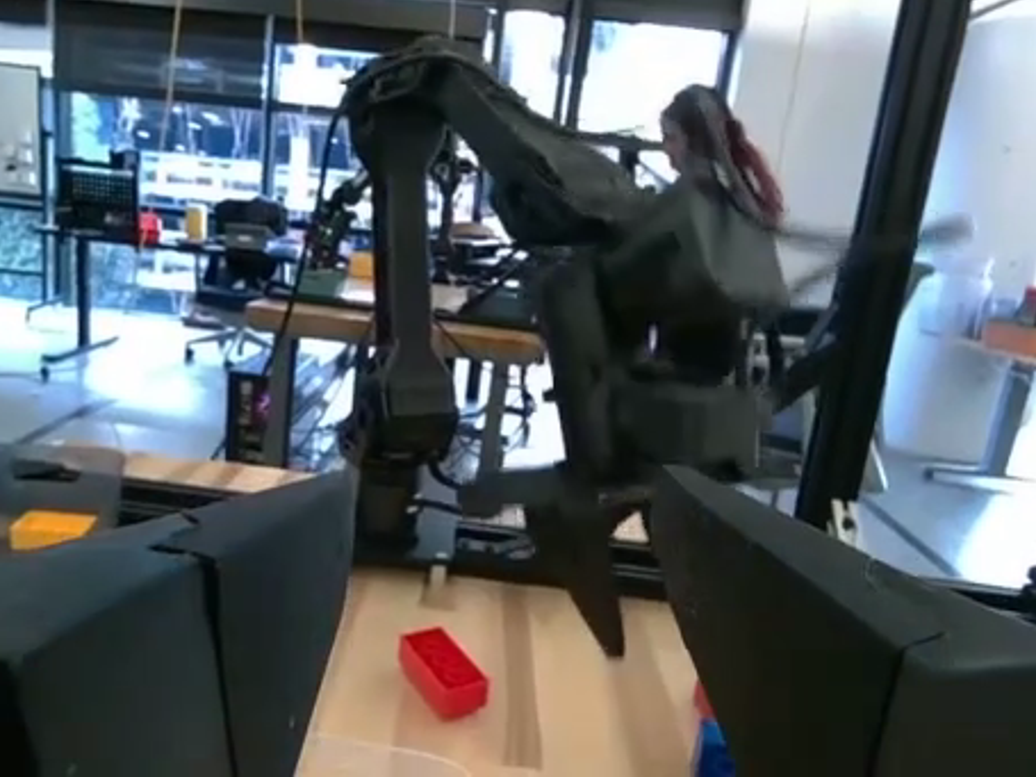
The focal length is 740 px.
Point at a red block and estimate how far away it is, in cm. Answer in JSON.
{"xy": [438, 666], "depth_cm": 47.6}
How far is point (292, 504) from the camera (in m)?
0.09
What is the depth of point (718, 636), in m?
0.09
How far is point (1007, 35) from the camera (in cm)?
355.7
